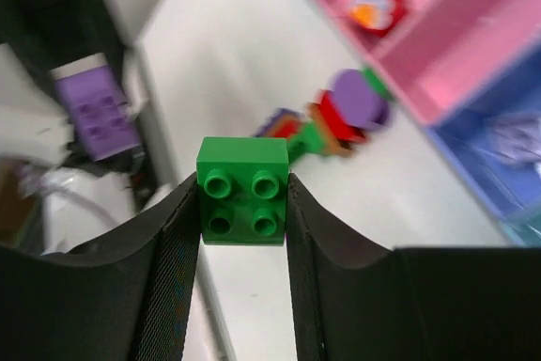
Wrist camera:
Horizontally in the camera view, the space between the purple brick near <94, 100> and the green brick near <242, 172> lies on which side of the green brick near <242, 172>, right or left?
Answer: left
If both were the same real size, which would look bigger in the photo: the green brick near <242, 172> or the purple brick near <94, 100>?
Answer: the green brick
Which way in the image would the purple brick near <94, 100> need to slide to cover the green brick near <242, 172>, left or right?
Answer: right
If pixel size alone were used to judge real size, would that method overestimate or underestimate the purple brick near <94, 100> relative to the green brick near <242, 172>?
Answer: underestimate
